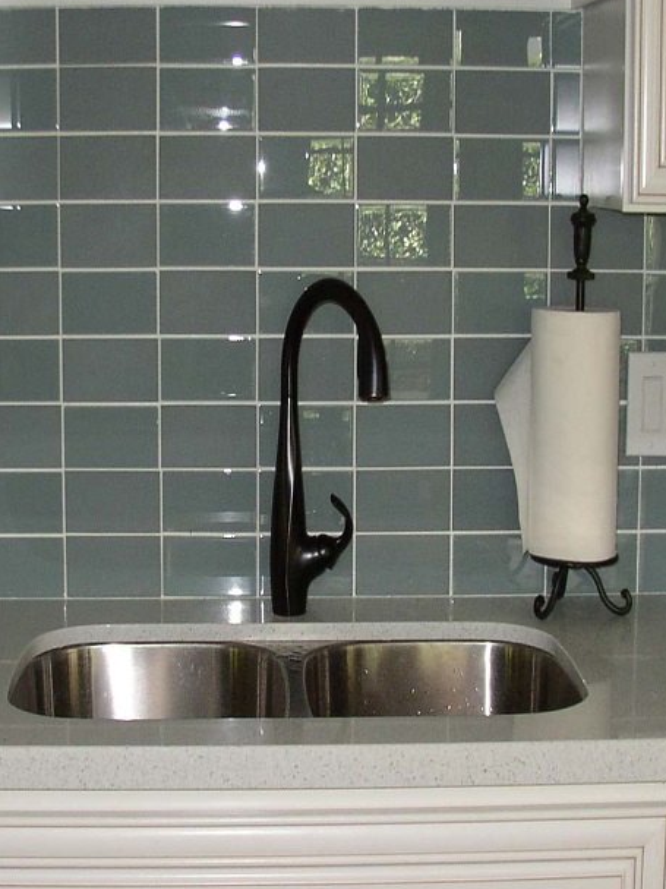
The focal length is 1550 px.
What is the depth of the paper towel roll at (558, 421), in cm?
201.0
